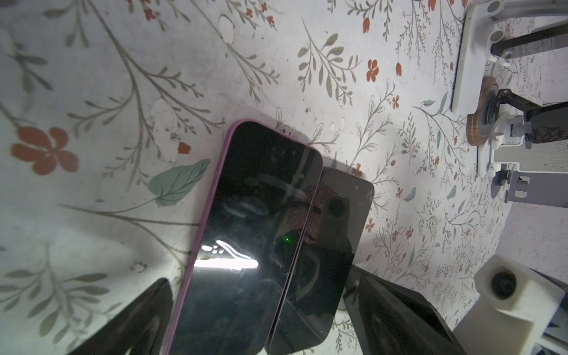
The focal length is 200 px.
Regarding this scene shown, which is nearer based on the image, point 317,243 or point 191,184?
point 191,184

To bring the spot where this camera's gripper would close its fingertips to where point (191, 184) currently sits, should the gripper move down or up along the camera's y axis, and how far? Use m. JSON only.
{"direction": "up", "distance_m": 0.047}

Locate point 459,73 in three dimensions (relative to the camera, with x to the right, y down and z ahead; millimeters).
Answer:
(229, -113, 235)

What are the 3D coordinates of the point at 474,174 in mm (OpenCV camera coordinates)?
(356, -1, 340)

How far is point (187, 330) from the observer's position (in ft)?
0.368

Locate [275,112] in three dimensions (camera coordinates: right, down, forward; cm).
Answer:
(0.5, -3.7, 12.5)

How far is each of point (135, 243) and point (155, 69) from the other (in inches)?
3.10

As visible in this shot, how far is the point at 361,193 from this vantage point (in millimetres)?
168

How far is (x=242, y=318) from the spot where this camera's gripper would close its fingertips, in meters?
0.054

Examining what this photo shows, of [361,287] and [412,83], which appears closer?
[361,287]

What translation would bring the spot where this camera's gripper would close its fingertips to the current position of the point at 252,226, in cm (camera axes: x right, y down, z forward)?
(-0.8, -2.2, 2.5)

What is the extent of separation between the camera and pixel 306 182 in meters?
0.135

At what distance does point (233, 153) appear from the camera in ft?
0.342

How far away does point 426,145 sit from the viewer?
235mm

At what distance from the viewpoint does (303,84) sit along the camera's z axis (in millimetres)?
133

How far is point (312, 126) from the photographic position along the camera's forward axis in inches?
5.62

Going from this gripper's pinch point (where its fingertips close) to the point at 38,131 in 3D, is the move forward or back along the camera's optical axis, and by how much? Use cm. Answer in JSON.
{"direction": "back", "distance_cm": 1.8}

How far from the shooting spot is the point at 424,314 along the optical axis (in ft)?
0.558

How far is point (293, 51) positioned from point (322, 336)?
0.225 m

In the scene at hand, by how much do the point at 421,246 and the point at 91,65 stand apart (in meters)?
0.377

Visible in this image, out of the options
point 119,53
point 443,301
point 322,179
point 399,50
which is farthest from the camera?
point 443,301

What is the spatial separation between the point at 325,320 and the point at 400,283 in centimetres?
15.4

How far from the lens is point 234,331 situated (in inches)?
5.11

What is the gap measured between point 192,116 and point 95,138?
0.041 metres

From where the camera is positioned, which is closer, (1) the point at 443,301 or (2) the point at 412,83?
(2) the point at 412,83

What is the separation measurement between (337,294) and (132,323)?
0.552 feet

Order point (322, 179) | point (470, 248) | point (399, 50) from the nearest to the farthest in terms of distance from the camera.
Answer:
point (322, 179) < point (399, 50) < point (470, 248)
